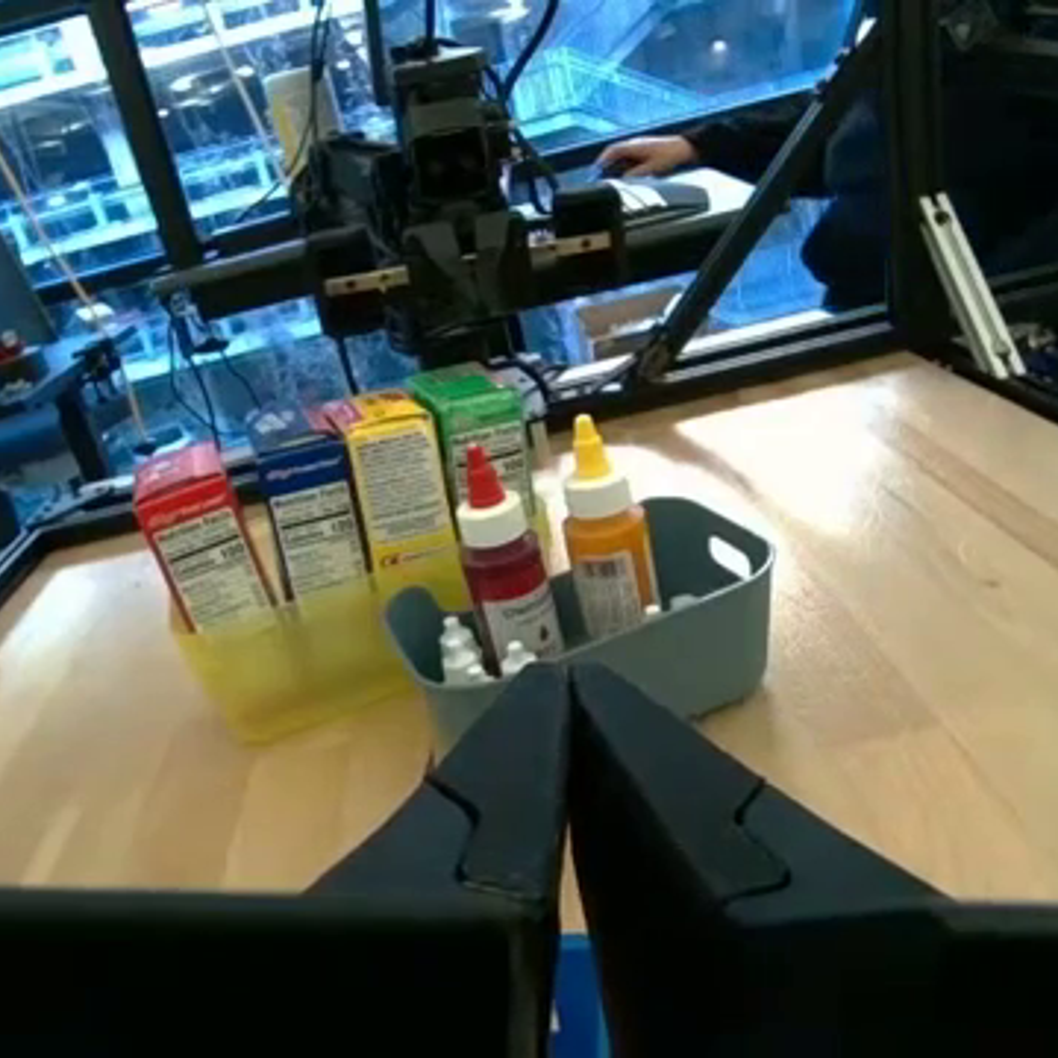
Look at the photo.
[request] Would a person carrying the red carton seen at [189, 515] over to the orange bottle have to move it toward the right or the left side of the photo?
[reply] right
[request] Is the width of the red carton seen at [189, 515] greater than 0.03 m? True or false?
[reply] true
